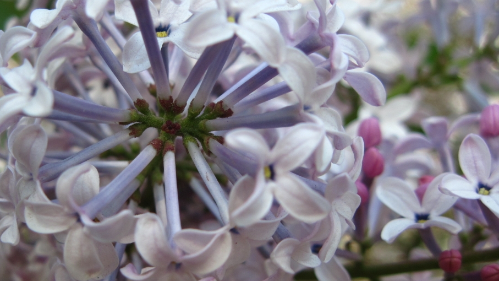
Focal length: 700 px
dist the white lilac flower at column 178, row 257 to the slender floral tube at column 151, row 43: 2.5 centimetres.
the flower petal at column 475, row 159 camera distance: 8.2 centimetres.
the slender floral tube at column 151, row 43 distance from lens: 7.8 centimetres.
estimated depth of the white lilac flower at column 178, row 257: 6.9 centimetres.
